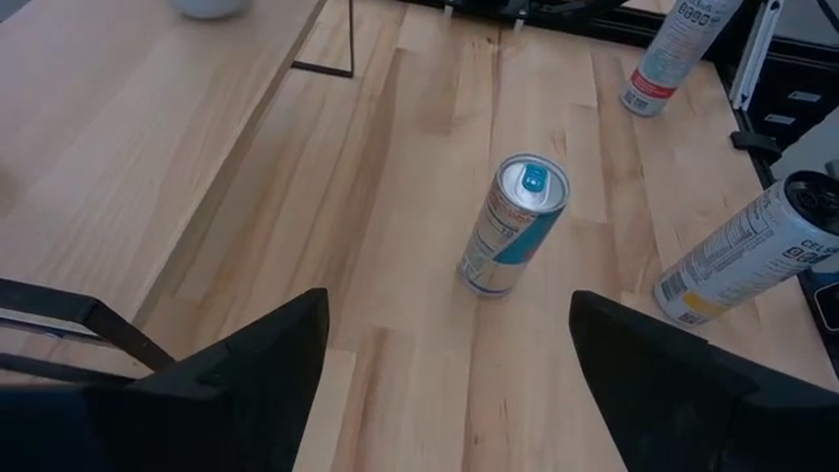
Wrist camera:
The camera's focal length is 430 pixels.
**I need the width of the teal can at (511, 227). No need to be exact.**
5 cm.

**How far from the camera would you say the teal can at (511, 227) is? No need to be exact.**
29 cm.

